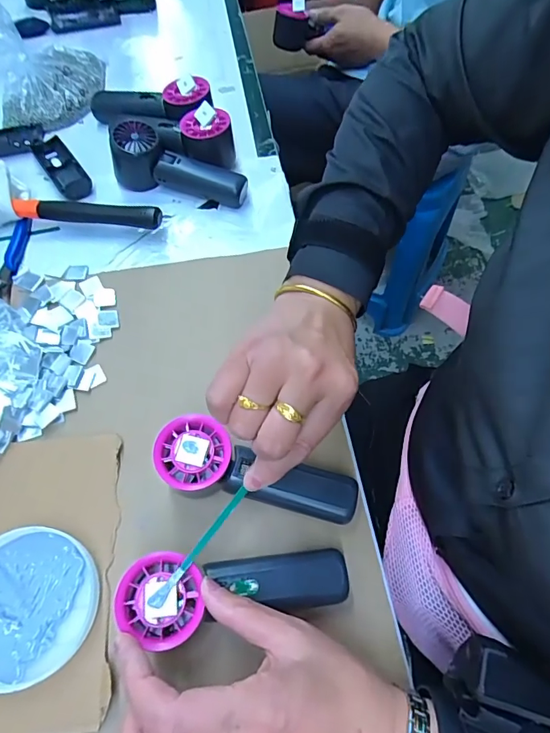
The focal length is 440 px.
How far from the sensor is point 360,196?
31.2 centimetres

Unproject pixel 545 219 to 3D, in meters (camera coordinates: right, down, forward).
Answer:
(0.133, -0.073, 0.217)

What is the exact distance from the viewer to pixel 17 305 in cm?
44.0

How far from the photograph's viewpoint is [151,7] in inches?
27.88

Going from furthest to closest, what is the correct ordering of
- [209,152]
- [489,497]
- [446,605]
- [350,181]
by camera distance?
[209,152], [446,605], [350,181], [489,497]

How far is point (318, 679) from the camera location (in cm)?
24.0

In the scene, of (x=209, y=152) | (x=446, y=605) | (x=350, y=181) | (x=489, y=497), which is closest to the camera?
(x=489, y=497)

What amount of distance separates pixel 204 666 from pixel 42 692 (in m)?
0.110

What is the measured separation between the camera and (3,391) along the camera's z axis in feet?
1.230

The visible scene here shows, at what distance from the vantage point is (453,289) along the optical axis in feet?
4.435

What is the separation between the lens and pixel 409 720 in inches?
9.61

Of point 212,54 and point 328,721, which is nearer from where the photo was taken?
point 328,721

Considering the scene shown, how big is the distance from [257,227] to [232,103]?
0.814ft

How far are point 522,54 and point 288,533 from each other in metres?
0.358

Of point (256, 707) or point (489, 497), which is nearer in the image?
point (256, 707)

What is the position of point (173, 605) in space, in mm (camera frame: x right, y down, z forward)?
(-65, 155, 285)

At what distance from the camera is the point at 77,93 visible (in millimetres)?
574

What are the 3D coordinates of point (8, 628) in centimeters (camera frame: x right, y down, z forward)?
(-19.0, 18.6, 31.3)

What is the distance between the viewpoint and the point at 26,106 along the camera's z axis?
1.824ft

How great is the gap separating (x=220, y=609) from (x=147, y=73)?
691 millimetres

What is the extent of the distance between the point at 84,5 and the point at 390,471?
32.04 inches

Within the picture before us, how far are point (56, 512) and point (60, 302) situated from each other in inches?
8.06

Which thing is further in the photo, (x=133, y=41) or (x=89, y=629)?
(x=133, y=41)
